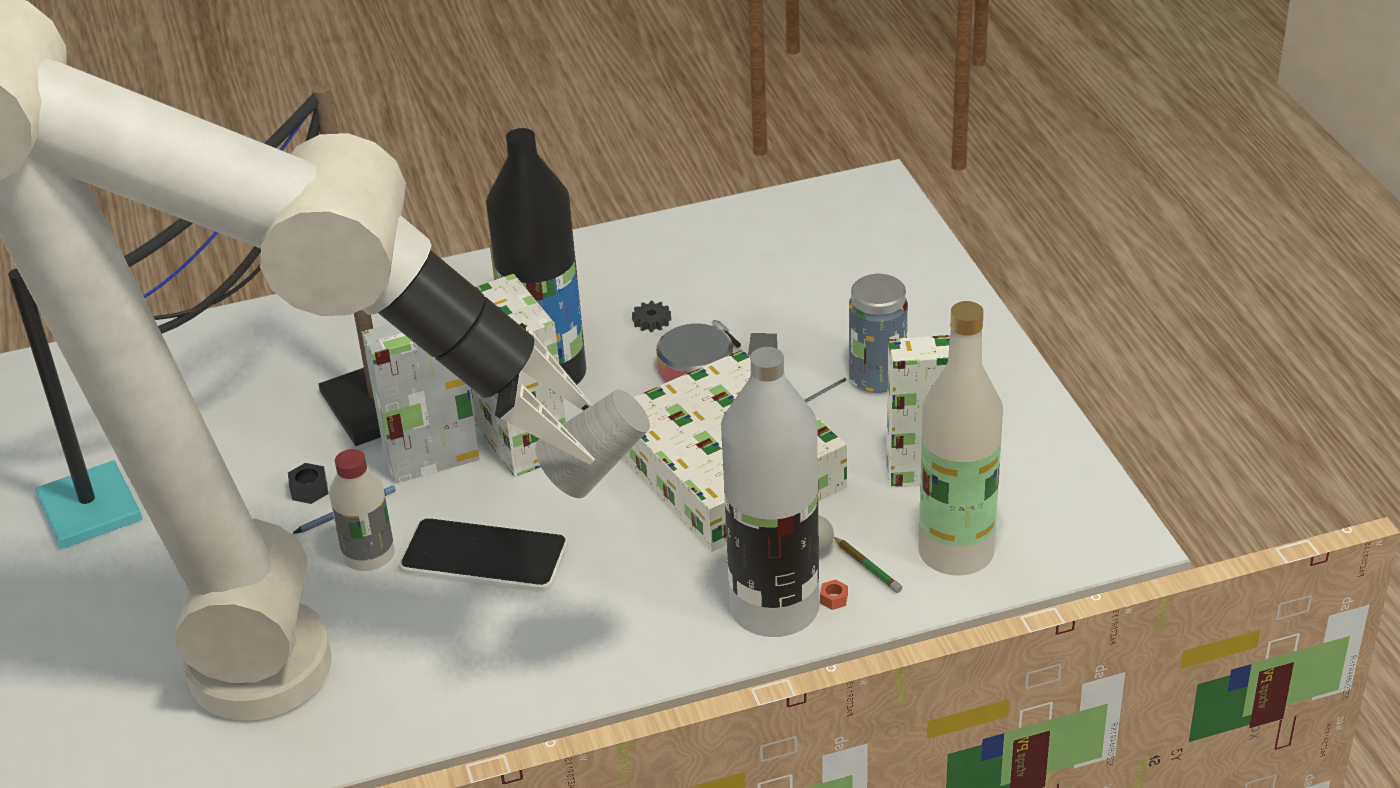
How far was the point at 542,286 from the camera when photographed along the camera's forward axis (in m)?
2.25

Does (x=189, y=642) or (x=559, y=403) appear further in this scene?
(x=559, y=403)

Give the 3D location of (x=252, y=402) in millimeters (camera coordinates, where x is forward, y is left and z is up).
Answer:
(2360, 498, -9)

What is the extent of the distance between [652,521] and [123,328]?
63.7 centimetres

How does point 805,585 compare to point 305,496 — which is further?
point 305,496

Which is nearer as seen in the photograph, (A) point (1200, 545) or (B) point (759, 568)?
(B) point (759, 568)

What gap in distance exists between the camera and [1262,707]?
5.934 ft

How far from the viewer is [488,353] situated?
177.2 centimetres

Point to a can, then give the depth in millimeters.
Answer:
[690, 349], 2342 millimeters

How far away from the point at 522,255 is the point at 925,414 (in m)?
0.49

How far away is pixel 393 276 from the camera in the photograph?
1.73 m

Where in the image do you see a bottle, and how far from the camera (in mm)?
(538, 242), 2217 mm

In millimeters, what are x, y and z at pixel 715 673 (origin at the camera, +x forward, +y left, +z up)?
(2014, -15, -266)

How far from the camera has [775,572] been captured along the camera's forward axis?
199.2 cm

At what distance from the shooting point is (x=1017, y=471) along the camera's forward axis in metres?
2.22

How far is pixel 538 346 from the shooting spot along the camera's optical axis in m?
1.86

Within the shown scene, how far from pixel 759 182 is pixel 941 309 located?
158.2 centimetres

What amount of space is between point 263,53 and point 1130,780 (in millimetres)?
3096

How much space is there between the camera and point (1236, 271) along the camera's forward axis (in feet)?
12.14
